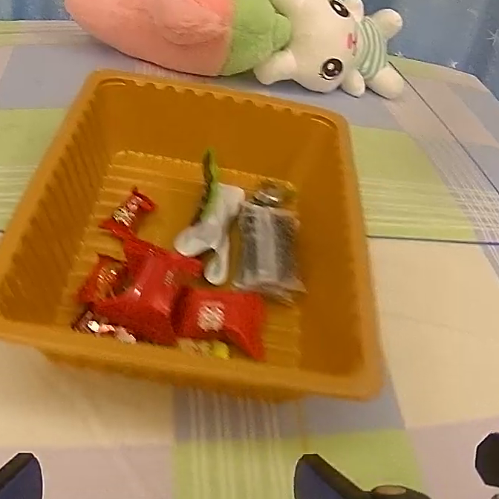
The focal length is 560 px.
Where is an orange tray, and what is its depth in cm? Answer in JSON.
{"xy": [131, 128], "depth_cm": 43.6}
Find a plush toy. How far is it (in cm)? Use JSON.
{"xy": [209, 18], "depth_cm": 46.6}
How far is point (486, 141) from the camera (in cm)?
56.4
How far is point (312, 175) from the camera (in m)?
0.422
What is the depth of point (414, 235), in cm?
43.4
